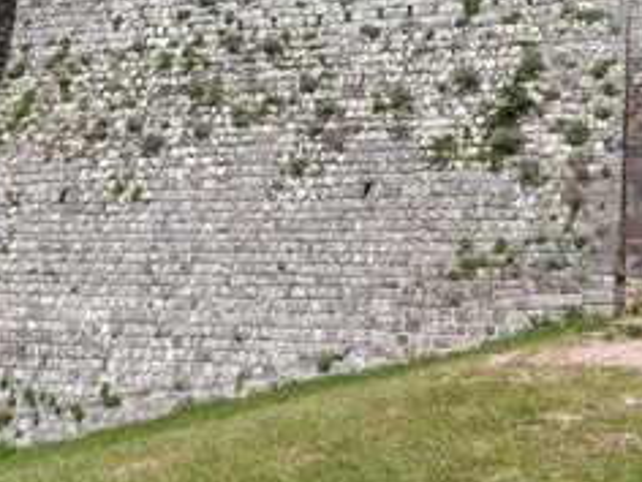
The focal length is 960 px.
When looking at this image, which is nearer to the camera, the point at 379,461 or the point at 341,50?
the point at 379,461

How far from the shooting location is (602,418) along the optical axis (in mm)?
7323

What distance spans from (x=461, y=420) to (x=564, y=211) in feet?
20.6

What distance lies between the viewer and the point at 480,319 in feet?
44.5

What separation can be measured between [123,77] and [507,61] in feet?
22.7

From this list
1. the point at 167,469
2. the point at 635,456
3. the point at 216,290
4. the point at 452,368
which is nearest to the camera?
the point at 635,456

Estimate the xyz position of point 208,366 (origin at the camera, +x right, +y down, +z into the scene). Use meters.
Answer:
(-1.63, 1.85, 15.13)

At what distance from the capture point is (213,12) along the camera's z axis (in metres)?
16.8

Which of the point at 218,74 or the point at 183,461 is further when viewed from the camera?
the point at 218,74

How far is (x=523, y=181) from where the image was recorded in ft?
44.9

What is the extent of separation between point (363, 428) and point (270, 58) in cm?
936

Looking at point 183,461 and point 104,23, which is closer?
point 183,461

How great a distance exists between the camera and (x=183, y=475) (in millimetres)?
7264

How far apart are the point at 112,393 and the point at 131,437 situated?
199 centimetres

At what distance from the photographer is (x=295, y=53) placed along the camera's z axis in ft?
52.2

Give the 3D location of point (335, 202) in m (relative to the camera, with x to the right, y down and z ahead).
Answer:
(0.26, -0.60, 14.90)

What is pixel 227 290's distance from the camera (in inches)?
603

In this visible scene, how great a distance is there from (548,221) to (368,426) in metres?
6.25

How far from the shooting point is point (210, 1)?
16842mm

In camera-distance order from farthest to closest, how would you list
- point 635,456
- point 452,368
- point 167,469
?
1. point 452,368
2. point 167,469
3. point 635,456

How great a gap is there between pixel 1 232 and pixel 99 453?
726cm

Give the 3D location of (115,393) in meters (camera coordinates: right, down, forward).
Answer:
(-3.05, 2.29, 15.63)

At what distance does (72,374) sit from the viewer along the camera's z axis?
52.7 feet
